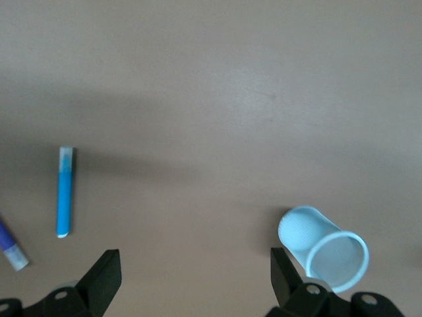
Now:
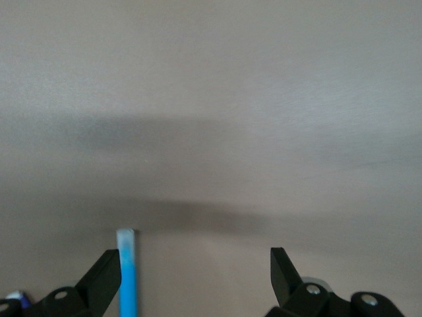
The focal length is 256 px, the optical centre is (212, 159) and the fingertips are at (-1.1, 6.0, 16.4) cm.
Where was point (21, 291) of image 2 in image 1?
out of view
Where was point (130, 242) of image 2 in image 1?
[69, 155]
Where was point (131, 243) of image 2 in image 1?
[70, 156]
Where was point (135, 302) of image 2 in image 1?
[70, 199]
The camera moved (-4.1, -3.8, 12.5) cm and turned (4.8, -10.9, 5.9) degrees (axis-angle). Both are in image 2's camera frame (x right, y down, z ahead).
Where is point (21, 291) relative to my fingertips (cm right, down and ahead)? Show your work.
In image 1: out of view, so can't triangulate
Estimated depth ≈ 26.1 cm
Right of the camera ≈ -19.7 cm
Down from the camera ≈ 13.6 cm
Offset = (right, down, depth) − fingertips = (-19.7, 13.6, 26.1) − (-1.1, 6.0, 16.4) = (-18.6, 7.6, 9.7) cm
Would closing now pinch that exact spot? no
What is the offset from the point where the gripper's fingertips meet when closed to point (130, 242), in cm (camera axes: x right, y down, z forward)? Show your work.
In image 1: (69, 155)
Lens distortion: small
Corrected for the turn = (69, 155) rotated by (-4.8, 10.9, -5.9) degrees = (128, 187)
Parallax in y = 187 − 242 = -55 px
Pixels from centre = 187 − 159 = 28 px
Depth = (focal length × move down − pixels from centre × move ahead) ÷ parallax = (256 × (-3.8) − 28 × 12.5) ÷ (-55) = (-972.8 − 350) ÷ (-55) = -1322.8 ÷ (-55) = 24.1 cm
Right of the camera = (x − centre x) × depth ÷ focal length = (130 − 212) × 24.1 ÷ 256 = -7.7 cm
Down from the camera = (y − centre y) × depth ÷ focal length = (242 − 159) × 24.1 ÷ 256 = 7.8 cm
Offset = (right, down, depth) − fingertips = (-7.7, 7.8, 24.1) − (-1.1, 6.0, 16.4) = (-6.6, 1.8, 7.7) cm
Would closing now pinch that exact spot? no
